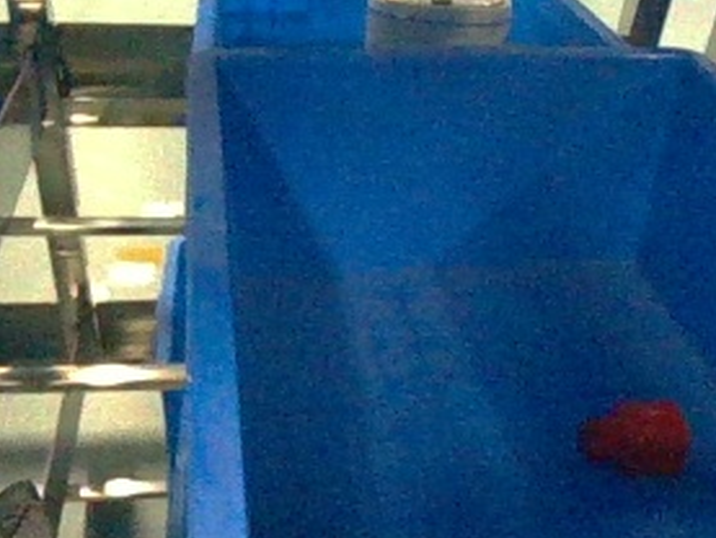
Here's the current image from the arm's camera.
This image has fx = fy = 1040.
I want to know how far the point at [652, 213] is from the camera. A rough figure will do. 771 millimetres
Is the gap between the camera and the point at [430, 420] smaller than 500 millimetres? no
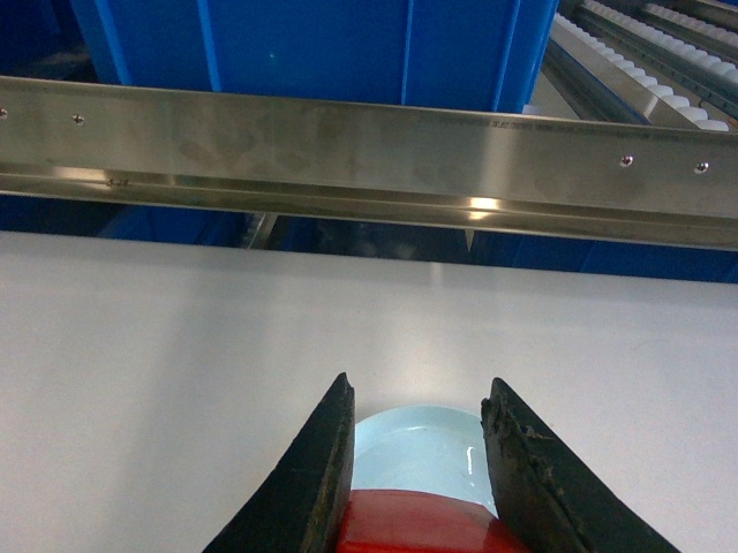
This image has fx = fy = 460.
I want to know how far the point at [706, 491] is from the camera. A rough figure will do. 332 millimetres
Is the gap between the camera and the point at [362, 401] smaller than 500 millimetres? yes
